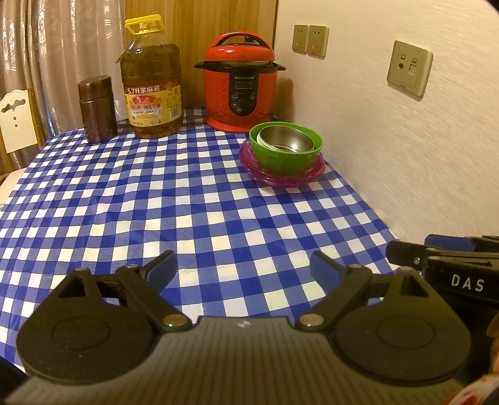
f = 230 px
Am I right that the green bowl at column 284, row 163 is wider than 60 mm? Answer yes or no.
Yes.

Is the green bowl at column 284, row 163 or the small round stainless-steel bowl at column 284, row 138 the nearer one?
It looks like the green bowl is nearer.

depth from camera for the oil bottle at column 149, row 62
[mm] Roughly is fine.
487 mm or so.

